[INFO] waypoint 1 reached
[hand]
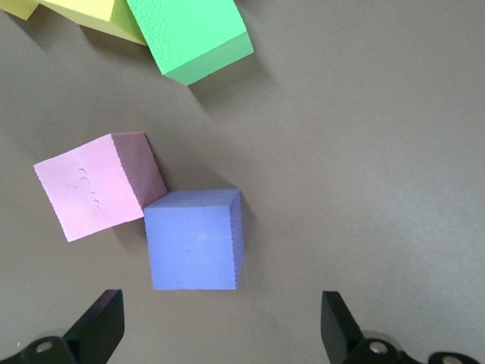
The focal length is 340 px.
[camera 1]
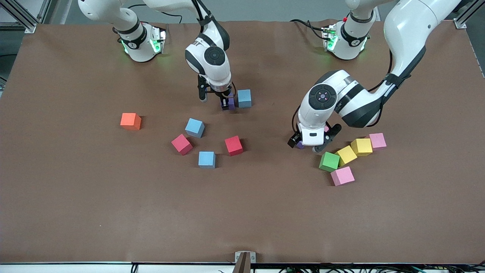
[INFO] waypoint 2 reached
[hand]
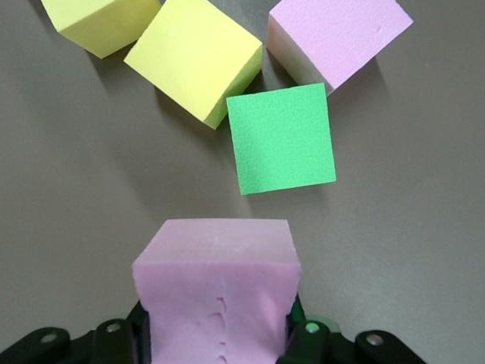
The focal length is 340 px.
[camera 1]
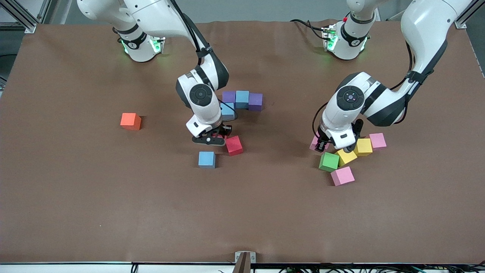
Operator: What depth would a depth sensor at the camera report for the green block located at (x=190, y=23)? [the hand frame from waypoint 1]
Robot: 20.7 centimetres
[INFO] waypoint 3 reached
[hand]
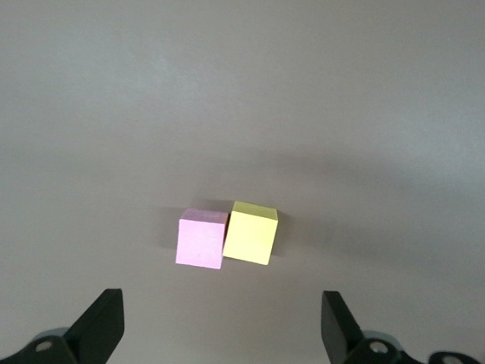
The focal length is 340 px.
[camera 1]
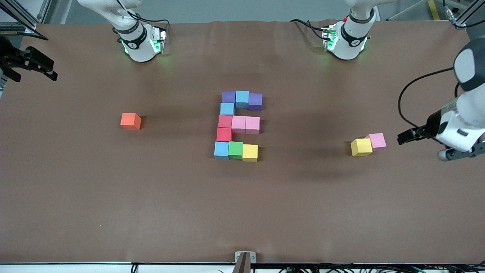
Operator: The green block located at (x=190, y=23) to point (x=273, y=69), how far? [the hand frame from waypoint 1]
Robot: 8.2 centimetres
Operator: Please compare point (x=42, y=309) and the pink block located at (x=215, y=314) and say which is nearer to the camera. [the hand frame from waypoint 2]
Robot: The pink block located at (x=215, y=314)
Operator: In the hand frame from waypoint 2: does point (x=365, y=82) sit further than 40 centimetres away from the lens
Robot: No
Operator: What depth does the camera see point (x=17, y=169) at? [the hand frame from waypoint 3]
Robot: 48.8 centimetres
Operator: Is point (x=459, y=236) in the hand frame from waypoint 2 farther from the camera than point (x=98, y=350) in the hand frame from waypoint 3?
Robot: Yes
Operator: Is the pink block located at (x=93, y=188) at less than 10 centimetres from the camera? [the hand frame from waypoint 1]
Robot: No
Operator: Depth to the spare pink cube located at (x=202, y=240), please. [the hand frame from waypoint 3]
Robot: 43.6 centimetres
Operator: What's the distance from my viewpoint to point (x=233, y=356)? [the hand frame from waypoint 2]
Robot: 12.8 centimetres
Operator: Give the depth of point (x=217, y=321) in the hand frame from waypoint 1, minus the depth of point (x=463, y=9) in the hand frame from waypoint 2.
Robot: 5.4 centimetres
